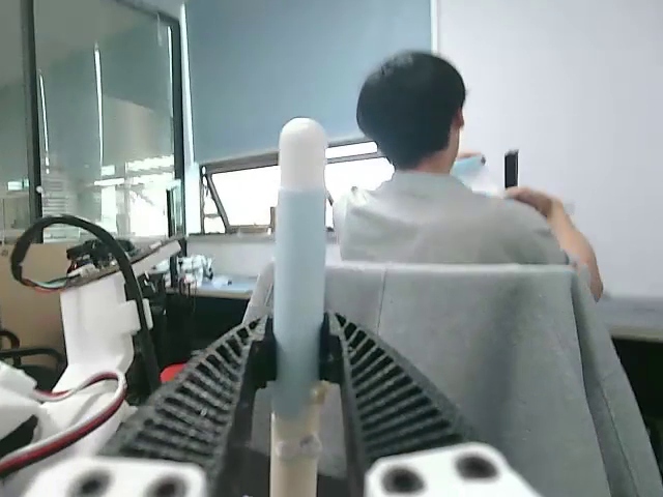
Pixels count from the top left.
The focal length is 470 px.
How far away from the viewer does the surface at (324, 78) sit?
about 202.6 cm
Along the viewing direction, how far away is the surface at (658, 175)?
about 137.8 cm
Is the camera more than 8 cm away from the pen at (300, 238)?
yep
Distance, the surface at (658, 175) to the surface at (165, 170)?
about 221.3 cm
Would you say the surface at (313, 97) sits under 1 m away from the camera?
nope
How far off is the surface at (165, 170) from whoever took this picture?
about 257.7 cm
